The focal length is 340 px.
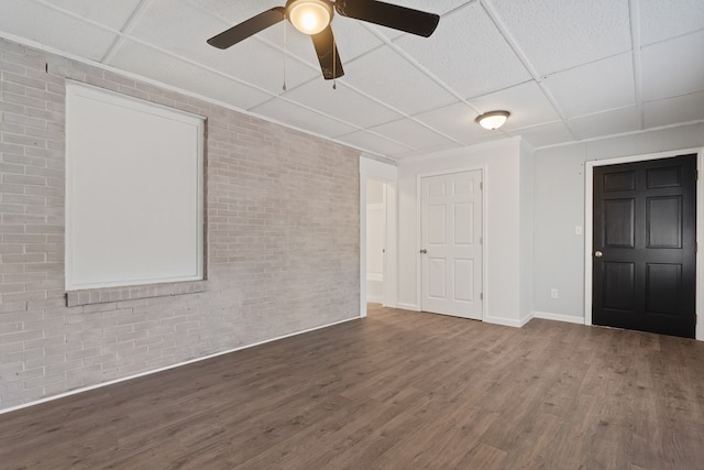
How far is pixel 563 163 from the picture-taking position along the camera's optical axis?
4.80 meters

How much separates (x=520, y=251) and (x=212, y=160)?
397 cm

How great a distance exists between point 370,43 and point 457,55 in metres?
0.66

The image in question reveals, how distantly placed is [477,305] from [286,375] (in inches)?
122

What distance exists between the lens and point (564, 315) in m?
4.81

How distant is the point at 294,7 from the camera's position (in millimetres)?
1780

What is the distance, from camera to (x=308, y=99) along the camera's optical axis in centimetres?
334

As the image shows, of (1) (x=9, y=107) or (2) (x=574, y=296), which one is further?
(2) (x=574, y=296)

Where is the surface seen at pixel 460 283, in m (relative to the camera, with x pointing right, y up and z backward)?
(1.62, -0.72, -5.09)

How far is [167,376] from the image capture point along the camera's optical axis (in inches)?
115

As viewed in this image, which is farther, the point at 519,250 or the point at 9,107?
the point at 519,250

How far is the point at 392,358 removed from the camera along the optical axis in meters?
3.38

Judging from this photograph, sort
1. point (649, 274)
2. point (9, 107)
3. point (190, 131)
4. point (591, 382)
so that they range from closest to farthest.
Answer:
point (9, 107)
point (591, 382)
point (190, 131)
point (649, 274)

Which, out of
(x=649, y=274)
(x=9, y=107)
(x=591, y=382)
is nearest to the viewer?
(x=9, y=107)

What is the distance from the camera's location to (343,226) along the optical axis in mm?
4871

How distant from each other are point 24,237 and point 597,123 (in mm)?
5531

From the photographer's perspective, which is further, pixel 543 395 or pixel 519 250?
pixel 519 250

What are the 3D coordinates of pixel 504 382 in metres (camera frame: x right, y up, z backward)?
(1.26, -1.22, -2.82)

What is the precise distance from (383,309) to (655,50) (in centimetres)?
445

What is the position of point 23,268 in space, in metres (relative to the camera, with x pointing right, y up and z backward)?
(-2.31, -0.23, -2.40)

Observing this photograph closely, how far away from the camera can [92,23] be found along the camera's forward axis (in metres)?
2.22

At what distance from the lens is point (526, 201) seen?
4816 millimetres

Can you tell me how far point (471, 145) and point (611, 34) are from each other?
2.65m
